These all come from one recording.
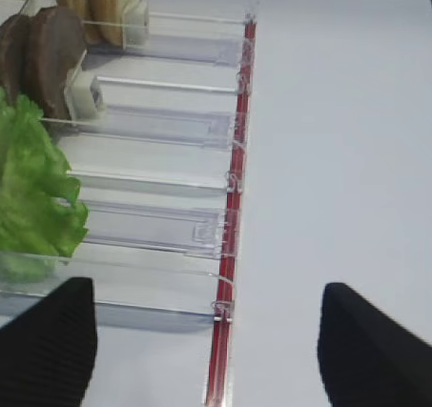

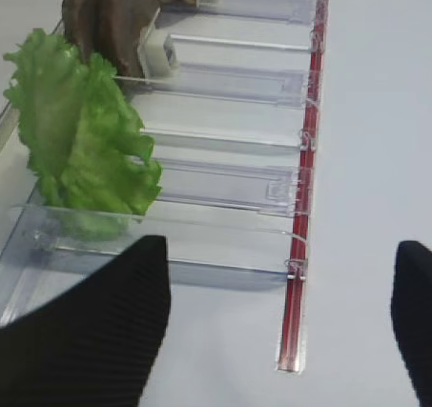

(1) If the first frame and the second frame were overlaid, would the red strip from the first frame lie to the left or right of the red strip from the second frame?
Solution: left
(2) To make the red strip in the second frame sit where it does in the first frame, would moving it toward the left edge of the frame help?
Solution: yes
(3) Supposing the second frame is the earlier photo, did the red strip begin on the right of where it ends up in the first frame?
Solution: yes
